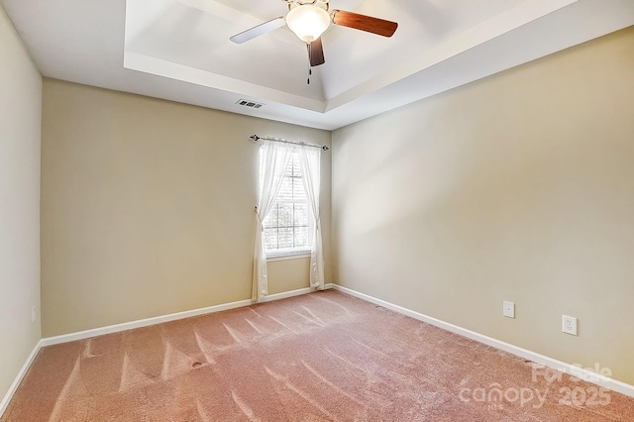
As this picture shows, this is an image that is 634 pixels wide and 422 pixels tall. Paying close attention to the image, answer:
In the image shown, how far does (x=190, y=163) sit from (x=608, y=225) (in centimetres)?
376

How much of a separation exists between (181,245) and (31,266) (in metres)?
1.24

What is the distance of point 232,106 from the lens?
3.50 meters

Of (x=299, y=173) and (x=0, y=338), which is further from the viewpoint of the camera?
(x=299, y=173)

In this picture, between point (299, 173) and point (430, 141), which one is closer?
point (430, 141)

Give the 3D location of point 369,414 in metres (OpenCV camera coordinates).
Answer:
(0.31, 1.22, 1.81)

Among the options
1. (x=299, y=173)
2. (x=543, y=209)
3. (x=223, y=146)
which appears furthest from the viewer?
(x=299, y=173)

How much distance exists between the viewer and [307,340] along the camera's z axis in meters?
2.83

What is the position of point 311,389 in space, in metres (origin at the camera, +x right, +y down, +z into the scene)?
(-0.04, 1.22, 2.06)

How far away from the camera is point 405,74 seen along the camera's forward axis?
9.00 feet

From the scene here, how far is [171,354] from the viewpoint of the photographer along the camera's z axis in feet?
8.39

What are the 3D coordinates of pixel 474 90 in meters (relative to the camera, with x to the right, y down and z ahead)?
(1.47, -1.13, 2.82)

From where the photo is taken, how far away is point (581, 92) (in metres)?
2.19

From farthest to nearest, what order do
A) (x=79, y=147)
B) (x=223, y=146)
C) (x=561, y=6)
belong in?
(x=223, y=146), (x=79, y=147), (x=561, y=6)

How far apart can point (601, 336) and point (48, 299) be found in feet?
14.7

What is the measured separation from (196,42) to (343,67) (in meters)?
1.44

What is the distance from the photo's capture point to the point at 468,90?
287 cm

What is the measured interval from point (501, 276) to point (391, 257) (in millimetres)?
1237

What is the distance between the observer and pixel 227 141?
3682mm

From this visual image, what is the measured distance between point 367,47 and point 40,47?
261 centimetres

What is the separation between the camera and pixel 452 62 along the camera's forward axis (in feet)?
8.13

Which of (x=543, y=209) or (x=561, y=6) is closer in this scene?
(x=561, y=6)

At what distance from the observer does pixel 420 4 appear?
2293 mm
